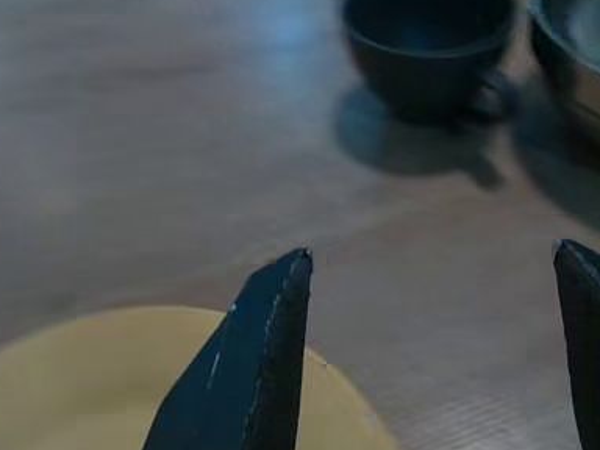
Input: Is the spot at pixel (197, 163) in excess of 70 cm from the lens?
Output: no
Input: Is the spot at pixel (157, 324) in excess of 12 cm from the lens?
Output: yes
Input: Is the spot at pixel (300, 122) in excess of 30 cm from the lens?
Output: yes
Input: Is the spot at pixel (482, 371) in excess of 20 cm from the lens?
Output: yes
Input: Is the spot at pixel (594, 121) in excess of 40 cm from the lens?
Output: no
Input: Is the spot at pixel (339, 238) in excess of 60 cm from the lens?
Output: no
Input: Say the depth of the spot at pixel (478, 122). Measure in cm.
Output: 33.6 cm
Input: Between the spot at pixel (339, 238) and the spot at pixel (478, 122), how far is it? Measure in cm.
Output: 10.4 cm
